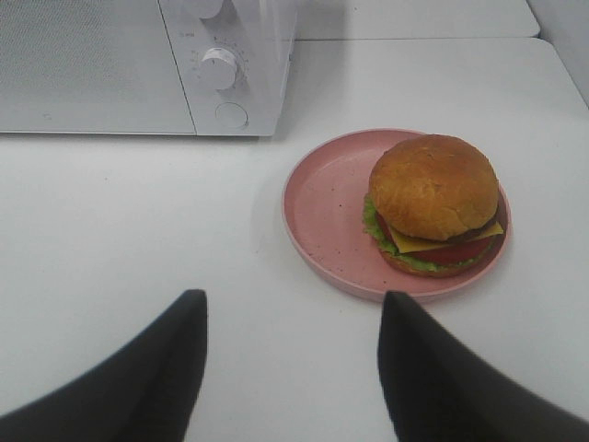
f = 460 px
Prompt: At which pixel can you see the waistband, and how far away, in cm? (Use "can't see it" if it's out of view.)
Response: can't see it

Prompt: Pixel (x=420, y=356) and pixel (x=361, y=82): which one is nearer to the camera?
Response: Pixel (x=420, y=356).

